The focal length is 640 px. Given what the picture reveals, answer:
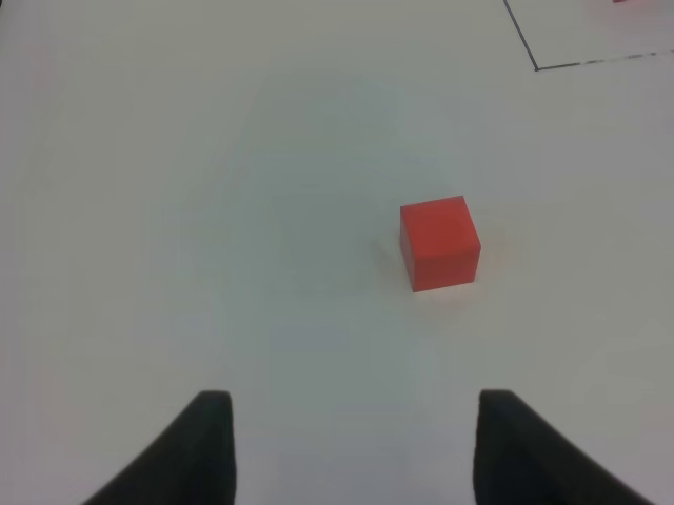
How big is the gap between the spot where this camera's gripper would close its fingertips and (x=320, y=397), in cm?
23.6

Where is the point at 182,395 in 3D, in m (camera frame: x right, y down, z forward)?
(-0.090, 0.078, 0.359)

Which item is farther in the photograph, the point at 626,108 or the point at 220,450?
the point at 626,108

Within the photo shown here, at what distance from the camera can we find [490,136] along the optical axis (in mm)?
468

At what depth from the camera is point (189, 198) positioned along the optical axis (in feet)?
1.46

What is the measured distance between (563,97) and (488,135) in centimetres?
7.2

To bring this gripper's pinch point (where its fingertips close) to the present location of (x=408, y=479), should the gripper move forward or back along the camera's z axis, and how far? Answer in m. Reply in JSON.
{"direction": "forward", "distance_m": 0.203}

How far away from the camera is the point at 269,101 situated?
49.9 cm

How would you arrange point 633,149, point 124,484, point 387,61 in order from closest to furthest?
point 124,484, point 633,149, point 387,61

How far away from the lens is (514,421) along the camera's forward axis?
4.14 inches

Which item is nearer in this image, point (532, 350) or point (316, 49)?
point (532, 350)

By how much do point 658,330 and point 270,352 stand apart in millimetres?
224

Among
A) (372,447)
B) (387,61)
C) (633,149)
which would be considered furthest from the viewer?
(387,61)

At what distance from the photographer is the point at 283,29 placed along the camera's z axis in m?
0.55

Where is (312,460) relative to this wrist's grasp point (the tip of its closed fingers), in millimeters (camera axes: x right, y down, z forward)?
(-19, 76, 211)

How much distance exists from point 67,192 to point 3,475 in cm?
19.7

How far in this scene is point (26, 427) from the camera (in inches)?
13.84

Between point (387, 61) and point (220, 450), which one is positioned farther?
point (387, 61)

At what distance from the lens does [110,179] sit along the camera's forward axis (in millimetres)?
457

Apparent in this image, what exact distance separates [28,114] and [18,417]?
25.4 cm

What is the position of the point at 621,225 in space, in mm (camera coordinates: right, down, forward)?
(180, -20, 415)

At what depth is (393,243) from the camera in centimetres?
41.4

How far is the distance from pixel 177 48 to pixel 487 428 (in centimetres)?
50.3

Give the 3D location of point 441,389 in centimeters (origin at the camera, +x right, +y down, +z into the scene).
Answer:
(5.5, 7.4, 35.4)

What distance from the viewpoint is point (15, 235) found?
430 mm

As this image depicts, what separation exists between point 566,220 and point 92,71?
1.276 ft

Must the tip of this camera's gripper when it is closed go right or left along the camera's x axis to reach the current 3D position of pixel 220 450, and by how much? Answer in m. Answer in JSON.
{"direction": "left", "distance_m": 0.024}
